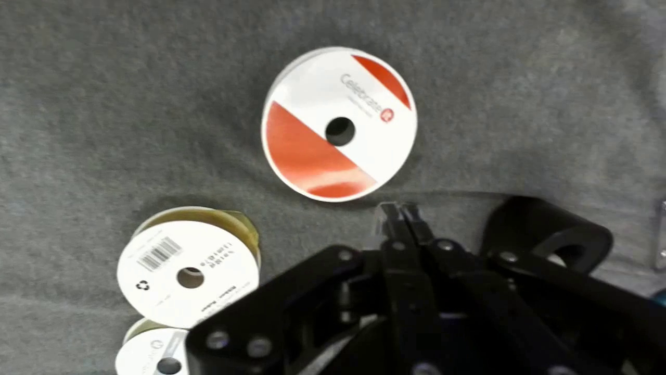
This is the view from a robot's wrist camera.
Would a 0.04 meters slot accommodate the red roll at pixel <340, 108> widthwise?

no

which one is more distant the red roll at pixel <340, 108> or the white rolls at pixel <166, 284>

It's the white rolls.

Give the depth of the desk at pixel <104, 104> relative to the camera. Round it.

Close to 24 centimeters.

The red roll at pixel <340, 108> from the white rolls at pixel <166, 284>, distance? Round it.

~18 centimeters

